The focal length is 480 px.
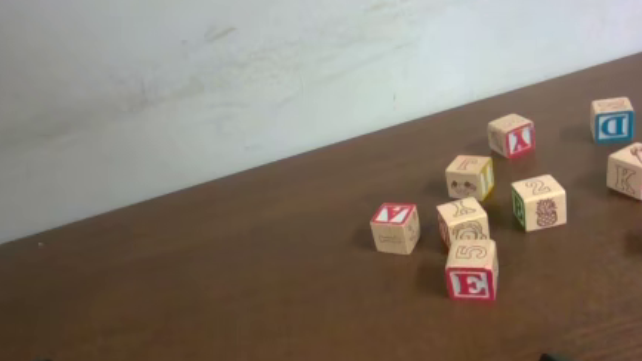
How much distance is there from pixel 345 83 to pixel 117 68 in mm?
275

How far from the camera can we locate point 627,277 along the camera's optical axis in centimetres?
31.6

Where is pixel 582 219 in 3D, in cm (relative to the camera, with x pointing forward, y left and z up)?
(37.9, -20.2, -3.1)

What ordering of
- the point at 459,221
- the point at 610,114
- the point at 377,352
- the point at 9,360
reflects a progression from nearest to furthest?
the point at 377,352, the point at 459,221, the point at 9,360, the point at 610,114

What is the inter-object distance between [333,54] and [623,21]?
1.182ft

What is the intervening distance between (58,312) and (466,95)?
539 mm

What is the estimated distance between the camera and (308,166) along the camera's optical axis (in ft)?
1.965

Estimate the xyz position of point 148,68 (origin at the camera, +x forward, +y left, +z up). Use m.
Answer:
(0.574, 0.206, 0.133)

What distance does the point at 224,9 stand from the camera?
557mm

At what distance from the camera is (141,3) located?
1.786 ft

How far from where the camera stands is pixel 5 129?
1.919 ft

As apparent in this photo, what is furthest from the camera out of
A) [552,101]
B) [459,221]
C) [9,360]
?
[552,101]

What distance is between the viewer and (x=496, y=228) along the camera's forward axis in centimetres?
39.5

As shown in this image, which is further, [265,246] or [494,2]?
[494,2]

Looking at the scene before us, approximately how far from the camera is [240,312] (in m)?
0.383

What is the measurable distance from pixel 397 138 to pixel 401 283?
269 millimetres

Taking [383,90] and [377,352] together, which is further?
[383,90]

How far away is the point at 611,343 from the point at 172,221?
45.2cm

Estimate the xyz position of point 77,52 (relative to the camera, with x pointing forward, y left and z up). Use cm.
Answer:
(55.7, 28.5, 14.9)

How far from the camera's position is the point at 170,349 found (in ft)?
1.200

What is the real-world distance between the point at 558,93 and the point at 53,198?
0.655 meters

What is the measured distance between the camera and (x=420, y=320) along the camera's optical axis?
1.077ft
